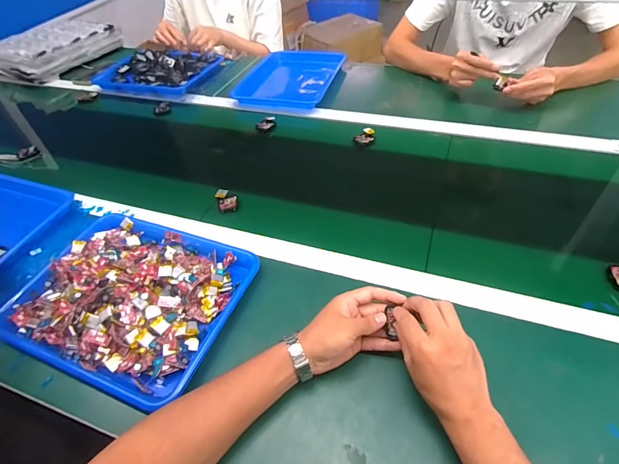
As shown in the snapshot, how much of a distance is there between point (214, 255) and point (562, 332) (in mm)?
499

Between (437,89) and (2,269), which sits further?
(437,89)

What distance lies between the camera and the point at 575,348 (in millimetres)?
434

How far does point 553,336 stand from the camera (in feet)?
1.478

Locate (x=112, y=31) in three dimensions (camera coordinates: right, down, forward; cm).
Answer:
(-65.6, -66.7, 121.1)

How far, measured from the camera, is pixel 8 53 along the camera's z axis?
1040 mm

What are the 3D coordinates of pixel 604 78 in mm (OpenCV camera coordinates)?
(700, -364, 838)

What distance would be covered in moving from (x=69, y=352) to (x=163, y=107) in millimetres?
669

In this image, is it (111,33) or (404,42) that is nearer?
(404,42)

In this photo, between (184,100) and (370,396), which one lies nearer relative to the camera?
(370,396)

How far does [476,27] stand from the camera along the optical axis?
93.7 cm

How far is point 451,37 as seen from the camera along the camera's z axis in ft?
3.298

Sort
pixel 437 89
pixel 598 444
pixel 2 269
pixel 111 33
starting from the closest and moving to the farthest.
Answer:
pixel 598 444, pixel 2 269, pixel 437 89, pixel 111 33

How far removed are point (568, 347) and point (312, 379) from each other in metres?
0.319

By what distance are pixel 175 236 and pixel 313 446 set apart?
0.378 m

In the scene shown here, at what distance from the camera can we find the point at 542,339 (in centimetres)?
45.0

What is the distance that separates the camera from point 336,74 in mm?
1001

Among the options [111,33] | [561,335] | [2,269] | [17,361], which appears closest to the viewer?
[561,335]

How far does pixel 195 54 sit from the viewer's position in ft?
3.492

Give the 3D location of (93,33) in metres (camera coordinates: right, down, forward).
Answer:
(-0.691, -0.636, 1.167)

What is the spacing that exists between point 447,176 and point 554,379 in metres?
0.862

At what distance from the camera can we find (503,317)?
18.84 inches

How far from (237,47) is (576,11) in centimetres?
91.6
